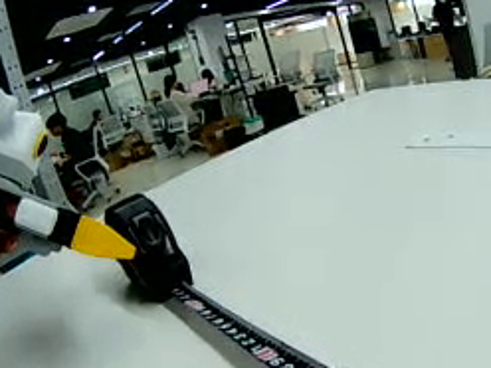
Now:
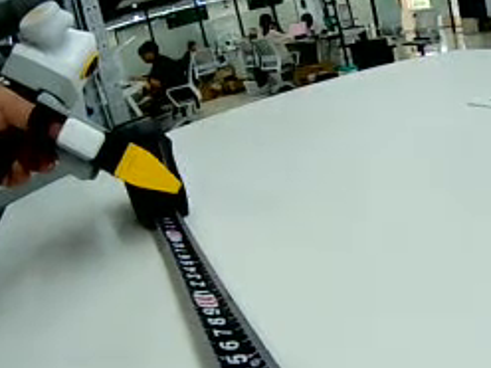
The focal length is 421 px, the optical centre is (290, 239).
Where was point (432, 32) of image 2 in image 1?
[331, 72]
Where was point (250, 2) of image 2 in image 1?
[149, 65]
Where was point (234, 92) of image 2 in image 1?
[143, 157]
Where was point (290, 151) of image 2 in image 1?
[259, 212]
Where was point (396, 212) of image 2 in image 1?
[386, 252]
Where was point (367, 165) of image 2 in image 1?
[339, 216]
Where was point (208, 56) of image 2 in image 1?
[115, 123]
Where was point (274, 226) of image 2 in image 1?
[283, 281]
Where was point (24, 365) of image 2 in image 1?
out of view
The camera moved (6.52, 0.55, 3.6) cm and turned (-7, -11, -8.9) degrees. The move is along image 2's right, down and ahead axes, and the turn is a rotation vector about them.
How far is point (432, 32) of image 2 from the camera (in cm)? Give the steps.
Match in image 1: (331, 72)
Lens distortion: too large to triangulate
Depth by eye ≈ 508.4 cm
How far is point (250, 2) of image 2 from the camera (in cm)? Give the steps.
Match in image 1: (149, 65)
Lens distortion: too large to triangulate
Depth by eye ≈ 537.9 cm
